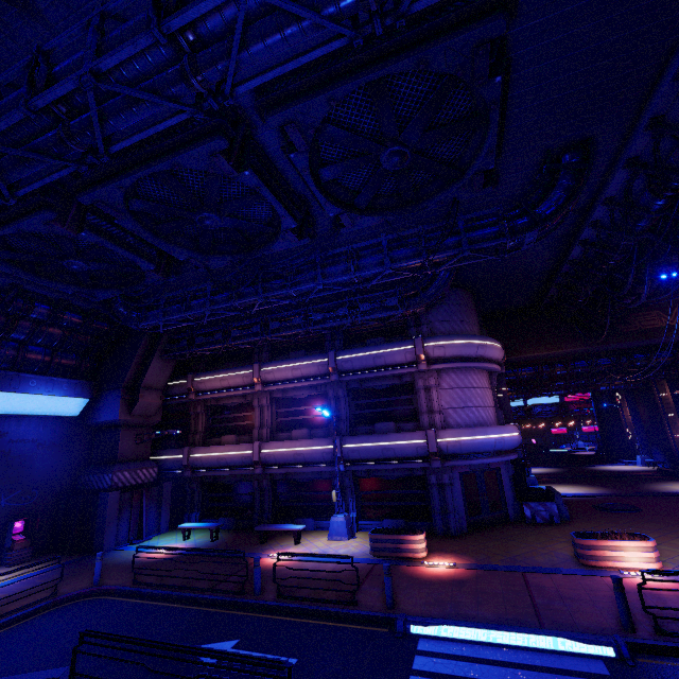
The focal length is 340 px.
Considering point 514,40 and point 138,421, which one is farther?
point 138,421

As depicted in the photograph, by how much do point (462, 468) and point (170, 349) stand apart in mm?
17682

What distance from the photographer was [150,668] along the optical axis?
20.3ft

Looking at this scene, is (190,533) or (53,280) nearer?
(53,280)

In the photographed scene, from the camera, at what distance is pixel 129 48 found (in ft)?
14.0

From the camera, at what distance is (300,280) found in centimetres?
1271

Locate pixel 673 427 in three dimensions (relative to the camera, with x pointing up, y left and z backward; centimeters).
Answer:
(-725, -2764, -2812)

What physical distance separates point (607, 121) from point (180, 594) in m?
19.6

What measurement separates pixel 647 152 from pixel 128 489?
2675 centimetres

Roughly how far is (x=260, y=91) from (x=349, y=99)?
6.66ft

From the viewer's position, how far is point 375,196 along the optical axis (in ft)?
36.2

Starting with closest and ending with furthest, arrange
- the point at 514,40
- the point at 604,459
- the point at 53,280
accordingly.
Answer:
the point at 514,40
the point at 53,280
the point at 604,459

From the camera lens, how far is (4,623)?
1035 cm

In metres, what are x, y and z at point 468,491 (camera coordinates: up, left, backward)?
(-7.49, -6.34, -16.70)

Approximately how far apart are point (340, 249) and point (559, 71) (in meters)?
7.40

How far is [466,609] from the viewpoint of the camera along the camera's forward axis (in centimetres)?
911

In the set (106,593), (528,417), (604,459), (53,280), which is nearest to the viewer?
(106,593)

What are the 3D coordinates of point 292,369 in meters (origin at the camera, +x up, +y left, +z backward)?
(-1.76, 2.75, -19.75)

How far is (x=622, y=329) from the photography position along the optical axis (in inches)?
865

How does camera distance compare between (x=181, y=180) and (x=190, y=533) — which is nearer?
(x=181, y=180)

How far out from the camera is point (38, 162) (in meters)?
5.80

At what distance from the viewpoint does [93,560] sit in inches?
615

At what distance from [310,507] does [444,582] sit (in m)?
9.49
